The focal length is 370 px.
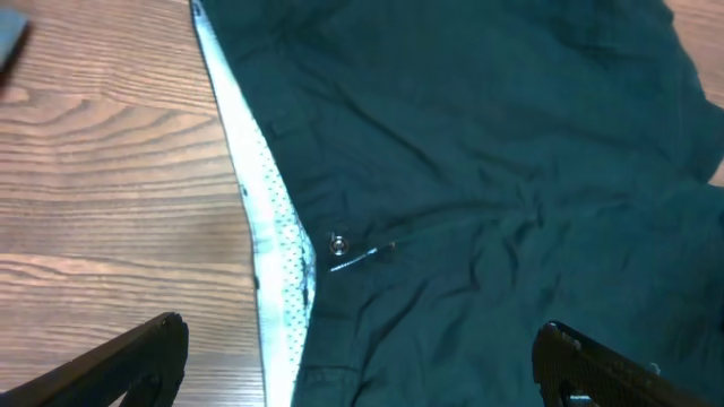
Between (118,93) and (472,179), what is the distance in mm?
313

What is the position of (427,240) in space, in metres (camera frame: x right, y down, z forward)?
(0.059, 0.033, 0.342)

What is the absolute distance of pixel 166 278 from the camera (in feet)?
0.956

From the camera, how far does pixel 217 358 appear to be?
29.8cm

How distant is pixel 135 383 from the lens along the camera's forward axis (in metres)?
0.076

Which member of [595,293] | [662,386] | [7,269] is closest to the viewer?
[662,386]

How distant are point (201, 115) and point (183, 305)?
15.5 cm

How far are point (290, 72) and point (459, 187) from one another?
0.613 ft

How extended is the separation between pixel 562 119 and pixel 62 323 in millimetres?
481

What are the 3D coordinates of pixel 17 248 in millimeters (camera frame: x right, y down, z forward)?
(-257, 32, 269)

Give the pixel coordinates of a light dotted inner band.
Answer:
(272, 236)

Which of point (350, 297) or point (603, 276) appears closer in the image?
point (350, 297)

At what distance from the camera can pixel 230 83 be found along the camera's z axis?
30.7cm

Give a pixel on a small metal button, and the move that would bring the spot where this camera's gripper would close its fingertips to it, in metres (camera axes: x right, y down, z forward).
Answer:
(337, 244), offset (-0.022, 0.001, 0.228)

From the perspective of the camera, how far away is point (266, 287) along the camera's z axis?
307 millimetres

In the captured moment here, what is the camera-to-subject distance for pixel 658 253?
40.0cm

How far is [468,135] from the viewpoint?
0.356 metres

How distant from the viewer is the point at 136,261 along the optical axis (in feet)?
0.942
